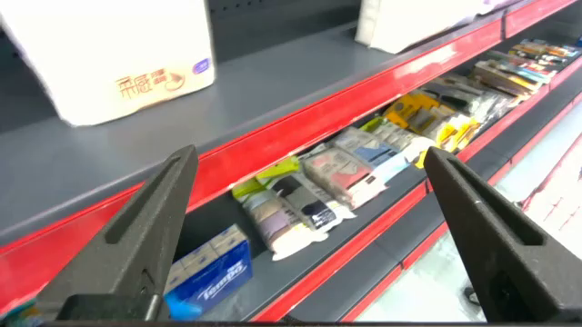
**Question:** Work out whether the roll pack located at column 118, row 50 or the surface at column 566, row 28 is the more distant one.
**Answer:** surface at column 566, row 28

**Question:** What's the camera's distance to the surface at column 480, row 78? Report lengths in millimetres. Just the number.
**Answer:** 1146

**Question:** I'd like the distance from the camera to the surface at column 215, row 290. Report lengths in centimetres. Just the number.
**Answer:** 53.9

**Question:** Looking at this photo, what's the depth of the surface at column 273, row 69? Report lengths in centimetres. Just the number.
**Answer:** 35.4

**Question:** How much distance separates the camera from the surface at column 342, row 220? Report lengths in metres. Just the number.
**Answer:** 0.704

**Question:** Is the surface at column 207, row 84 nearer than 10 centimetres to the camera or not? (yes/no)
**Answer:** no

